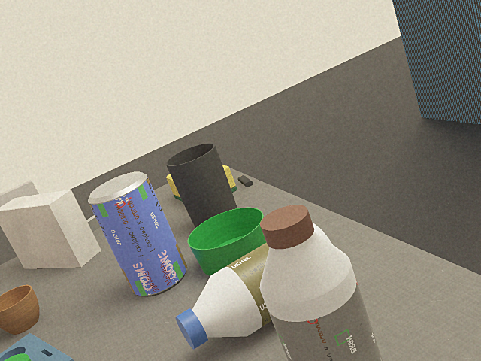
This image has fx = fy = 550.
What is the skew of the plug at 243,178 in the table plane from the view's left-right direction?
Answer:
72 deg.
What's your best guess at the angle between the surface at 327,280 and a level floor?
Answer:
58 deg.
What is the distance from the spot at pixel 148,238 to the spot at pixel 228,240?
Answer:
0.11 metres.
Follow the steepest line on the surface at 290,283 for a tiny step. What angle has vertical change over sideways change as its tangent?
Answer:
59 deg.
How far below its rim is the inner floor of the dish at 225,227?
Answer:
0.03 metres.
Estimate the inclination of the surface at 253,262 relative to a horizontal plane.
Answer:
17 deg.
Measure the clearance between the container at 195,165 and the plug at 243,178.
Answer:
0.06 metres.
